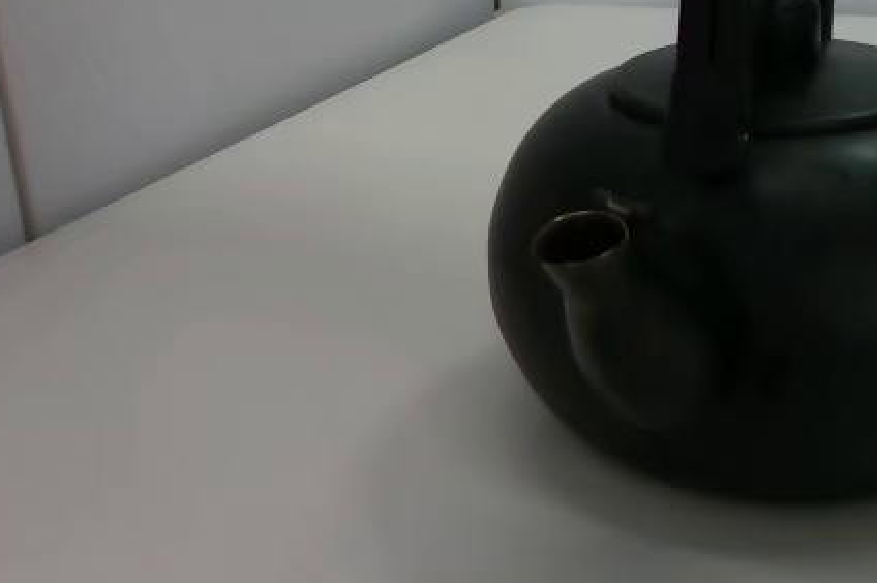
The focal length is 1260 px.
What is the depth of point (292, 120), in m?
0.609
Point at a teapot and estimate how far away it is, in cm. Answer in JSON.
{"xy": [780, 236], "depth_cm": 24.7}
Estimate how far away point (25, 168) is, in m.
0.485
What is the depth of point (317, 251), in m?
0.451
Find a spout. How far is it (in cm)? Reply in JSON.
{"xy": [642, 350], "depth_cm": 23.2}
